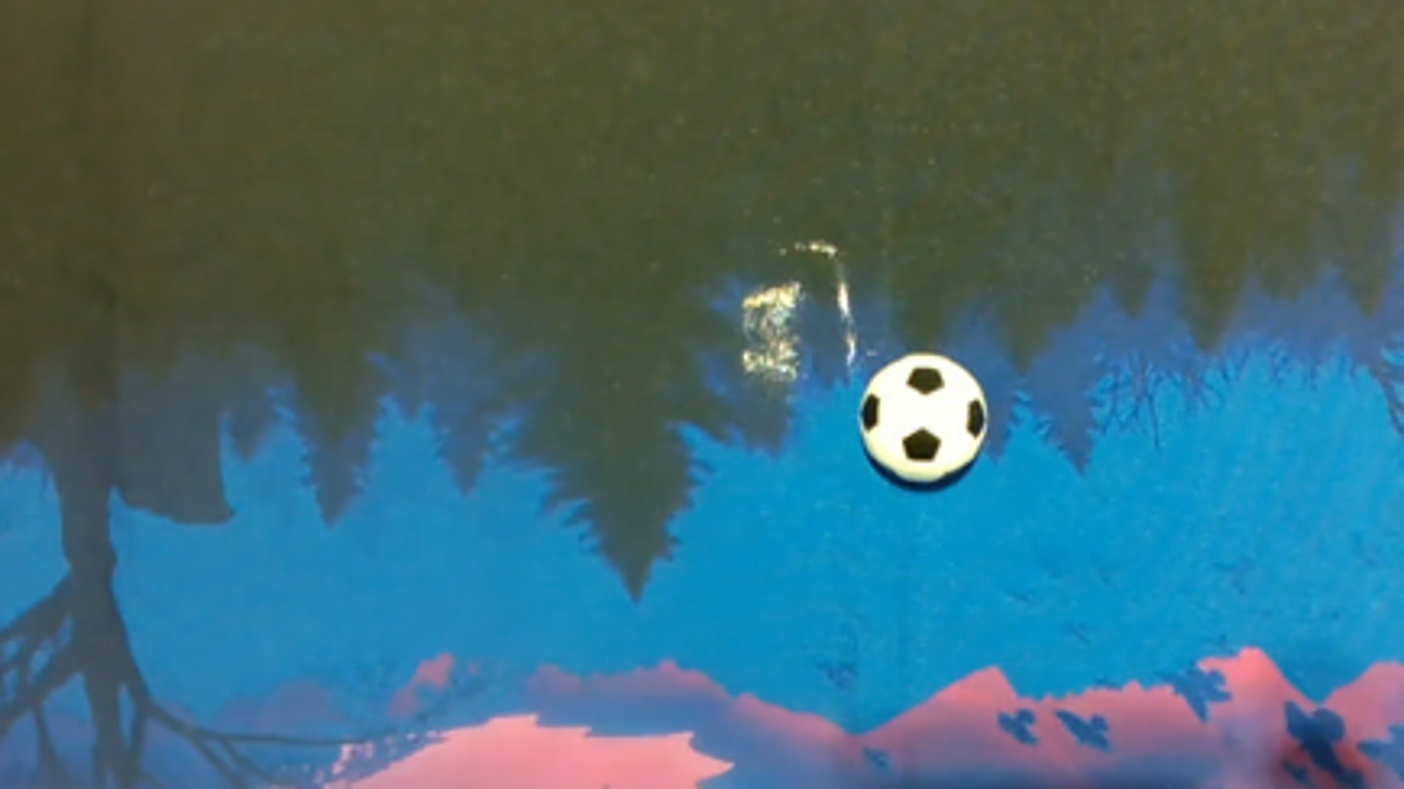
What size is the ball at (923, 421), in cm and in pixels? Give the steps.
Actual span: about 3.5 cm
Endpoints: (923, 354), (923, 483)
Span in pixels = 483 - 354 = 129 px
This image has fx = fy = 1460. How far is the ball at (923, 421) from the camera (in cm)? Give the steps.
Depth = focal length * actual span / span in pixels = 1460 * 3.5 / 129 = 39.6 cm
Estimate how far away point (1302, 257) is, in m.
0.42
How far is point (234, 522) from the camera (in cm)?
42.8
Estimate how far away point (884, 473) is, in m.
0.42
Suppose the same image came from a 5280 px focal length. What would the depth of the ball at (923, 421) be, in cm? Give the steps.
Depth = focal length * actual span / span in pixels = 5280 * 3.5 / 129 = 143.3 cm
